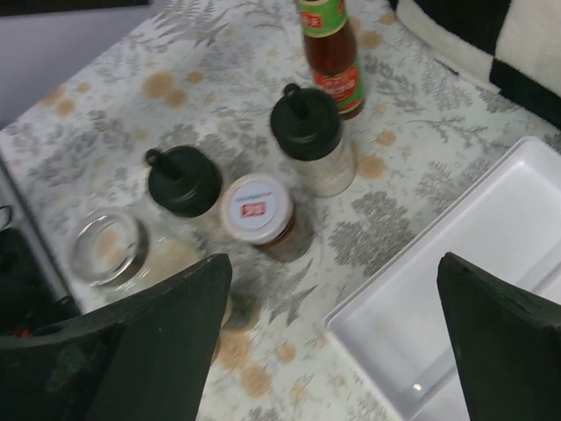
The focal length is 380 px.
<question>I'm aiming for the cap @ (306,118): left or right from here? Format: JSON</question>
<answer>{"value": "left"}</answer>
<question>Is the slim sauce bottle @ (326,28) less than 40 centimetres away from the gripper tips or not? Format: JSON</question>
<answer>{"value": true}</answer>
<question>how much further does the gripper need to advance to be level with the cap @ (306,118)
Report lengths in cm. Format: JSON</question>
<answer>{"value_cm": 18.5}</answer>
